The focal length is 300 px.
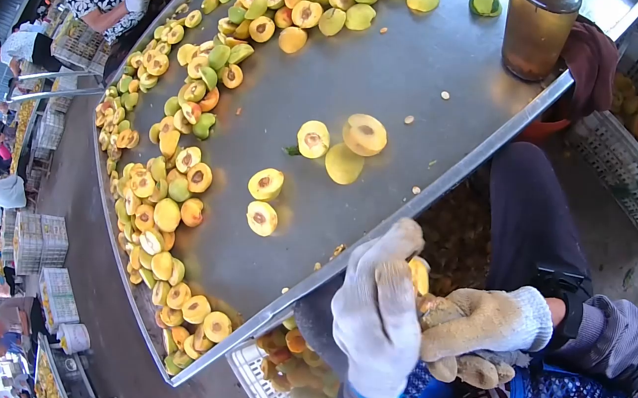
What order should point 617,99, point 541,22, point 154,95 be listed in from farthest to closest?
point 154,95 > point 617,99 > point 541,22

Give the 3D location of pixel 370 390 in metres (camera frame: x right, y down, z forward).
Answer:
(0.039, 0.157, 0.210)

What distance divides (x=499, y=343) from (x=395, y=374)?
0.277 feet

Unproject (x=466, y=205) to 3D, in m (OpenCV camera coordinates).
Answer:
(0.391, 0.016, 0.737)

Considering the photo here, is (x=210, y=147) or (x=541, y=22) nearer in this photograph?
(x=541, y=22)

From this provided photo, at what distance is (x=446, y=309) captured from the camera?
207mm

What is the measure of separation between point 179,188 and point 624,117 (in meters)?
1.218

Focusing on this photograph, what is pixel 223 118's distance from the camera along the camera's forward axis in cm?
67.4

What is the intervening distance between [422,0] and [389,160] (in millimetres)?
329

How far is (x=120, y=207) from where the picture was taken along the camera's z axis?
2.347ft

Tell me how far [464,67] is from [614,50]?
284 mm

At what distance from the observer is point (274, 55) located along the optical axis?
0.632 m

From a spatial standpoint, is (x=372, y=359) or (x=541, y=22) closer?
(x=372, y=359)

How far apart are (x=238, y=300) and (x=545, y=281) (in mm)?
540

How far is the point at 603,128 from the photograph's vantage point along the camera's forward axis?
0.463 meters

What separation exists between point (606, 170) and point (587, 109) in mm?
374

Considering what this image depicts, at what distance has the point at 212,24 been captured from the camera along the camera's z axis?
2.637 feet

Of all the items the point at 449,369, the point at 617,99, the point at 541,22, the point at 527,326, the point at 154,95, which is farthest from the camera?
the point at 154,95

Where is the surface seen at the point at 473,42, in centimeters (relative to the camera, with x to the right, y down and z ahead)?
(27.0, -28.8, 44.2)

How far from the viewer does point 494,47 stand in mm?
423

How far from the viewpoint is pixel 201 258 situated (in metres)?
0.658

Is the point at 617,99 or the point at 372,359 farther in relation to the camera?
the point at 617,99

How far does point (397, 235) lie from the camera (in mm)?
219
